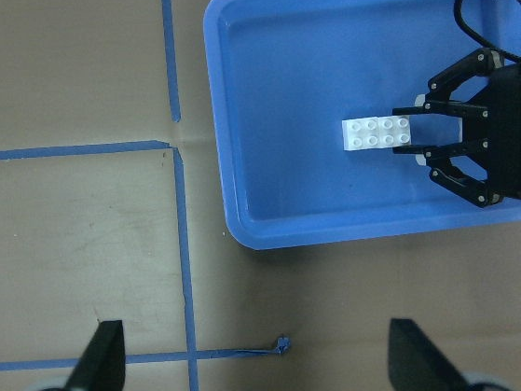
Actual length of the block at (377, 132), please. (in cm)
About 6.8 cm.
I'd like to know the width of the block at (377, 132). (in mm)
About 33 mm.
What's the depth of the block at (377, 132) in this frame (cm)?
About 44.7 cm.
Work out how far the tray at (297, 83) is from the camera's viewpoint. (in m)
About 0.463 m.
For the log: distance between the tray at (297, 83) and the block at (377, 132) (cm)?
About 9.7 cm.
